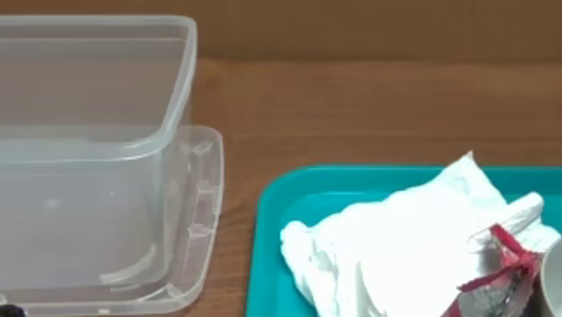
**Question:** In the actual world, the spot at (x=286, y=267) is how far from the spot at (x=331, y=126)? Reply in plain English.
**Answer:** Approximately 179 mm.

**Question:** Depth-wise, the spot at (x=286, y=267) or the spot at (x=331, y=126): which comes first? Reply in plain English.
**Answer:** The spot at (x=286, y=267) is closest.

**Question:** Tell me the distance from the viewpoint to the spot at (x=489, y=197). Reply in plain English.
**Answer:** It's roughly 379 mm from the lens.

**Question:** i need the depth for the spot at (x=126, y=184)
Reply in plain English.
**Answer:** Approximately 273 mm.

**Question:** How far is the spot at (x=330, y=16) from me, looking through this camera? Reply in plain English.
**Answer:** It's 586 mm away.

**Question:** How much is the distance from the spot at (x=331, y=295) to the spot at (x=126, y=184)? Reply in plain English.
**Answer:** Best guess: 120 mm.

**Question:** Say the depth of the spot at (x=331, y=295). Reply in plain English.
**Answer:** Looks like 304 mm.

